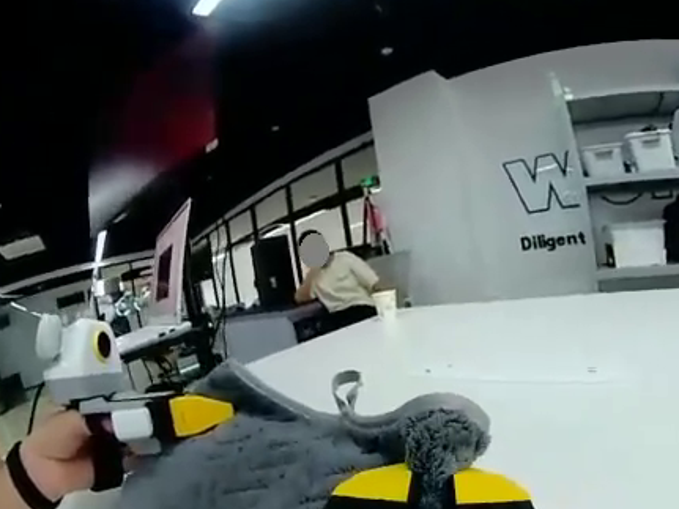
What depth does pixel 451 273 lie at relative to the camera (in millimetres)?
2619

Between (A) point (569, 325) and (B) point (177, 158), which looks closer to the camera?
(A) point (569, 325)

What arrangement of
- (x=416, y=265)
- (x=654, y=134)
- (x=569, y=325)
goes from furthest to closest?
(x=416, y=265)
(x=654, y=134)
(x=569, y=325)

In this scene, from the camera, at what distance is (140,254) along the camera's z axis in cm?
511.6

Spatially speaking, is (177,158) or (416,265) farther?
(416,265)

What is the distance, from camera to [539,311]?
666mm

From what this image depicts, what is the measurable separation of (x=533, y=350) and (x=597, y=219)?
2.184 m

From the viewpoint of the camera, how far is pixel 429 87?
2614 millimetres

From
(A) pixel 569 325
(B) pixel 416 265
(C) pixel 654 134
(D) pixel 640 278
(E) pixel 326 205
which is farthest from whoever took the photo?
(E) pixel 326 205

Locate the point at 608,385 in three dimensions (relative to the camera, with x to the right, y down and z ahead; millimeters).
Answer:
(275, 129, 241)

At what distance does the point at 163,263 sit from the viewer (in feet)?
2.444

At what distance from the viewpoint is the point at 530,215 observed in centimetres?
226.3

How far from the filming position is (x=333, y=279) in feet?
7.298

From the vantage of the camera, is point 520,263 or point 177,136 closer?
point 177,136

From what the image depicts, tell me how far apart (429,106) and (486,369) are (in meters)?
2.721

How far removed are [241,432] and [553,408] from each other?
0.275 m

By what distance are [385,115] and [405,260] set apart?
1.422 metres

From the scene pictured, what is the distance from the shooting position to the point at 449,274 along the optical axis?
8.618 feet

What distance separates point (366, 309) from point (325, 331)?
337 millimetres

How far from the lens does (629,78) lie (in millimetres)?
1575

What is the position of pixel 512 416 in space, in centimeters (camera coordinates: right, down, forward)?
(15.8, 15.1, 25.3)

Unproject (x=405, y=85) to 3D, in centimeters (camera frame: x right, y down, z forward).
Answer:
(50.2, -156.5, 274.3)

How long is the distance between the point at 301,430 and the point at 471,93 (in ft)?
9.754
